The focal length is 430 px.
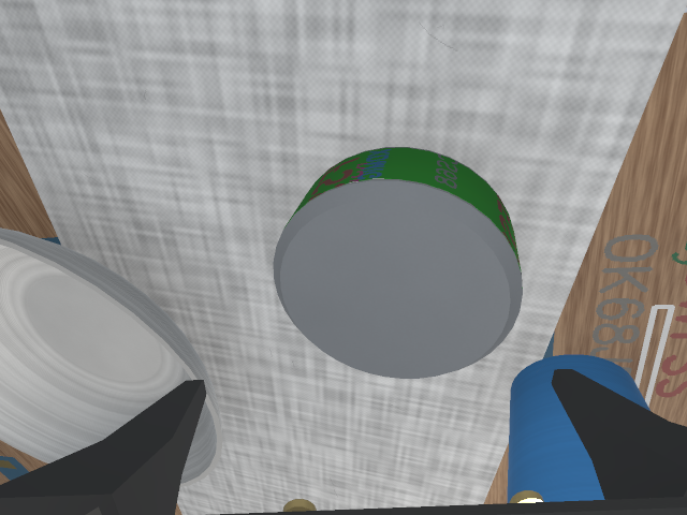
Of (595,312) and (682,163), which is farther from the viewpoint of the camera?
(595,312)

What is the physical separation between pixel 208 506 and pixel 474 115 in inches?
14.72

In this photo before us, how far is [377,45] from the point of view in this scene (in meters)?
0.133

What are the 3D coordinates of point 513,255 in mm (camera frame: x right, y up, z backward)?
(51, 1, -128)

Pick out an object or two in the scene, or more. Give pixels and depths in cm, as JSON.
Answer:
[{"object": "can", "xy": [400, 264], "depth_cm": 13.5}, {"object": "bowl", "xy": [39, 341], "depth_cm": 26.6}]

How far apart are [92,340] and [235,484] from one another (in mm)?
158

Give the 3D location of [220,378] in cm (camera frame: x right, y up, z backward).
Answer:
(-7.2, -7.0, -25.3)

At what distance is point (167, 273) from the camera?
212 mm

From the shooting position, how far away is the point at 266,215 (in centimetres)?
17.9

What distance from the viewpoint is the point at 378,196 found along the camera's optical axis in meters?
0.124

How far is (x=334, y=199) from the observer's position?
129 mm

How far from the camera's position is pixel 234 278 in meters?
0.204

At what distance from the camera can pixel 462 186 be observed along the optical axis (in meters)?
0.130

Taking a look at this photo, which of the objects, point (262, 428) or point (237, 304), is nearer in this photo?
point (237, 304)

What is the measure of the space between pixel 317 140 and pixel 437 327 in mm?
79

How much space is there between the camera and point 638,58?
0.120 metres

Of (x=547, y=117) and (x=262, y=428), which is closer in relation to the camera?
(x=547, y=117)

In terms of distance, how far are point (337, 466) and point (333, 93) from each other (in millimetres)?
234
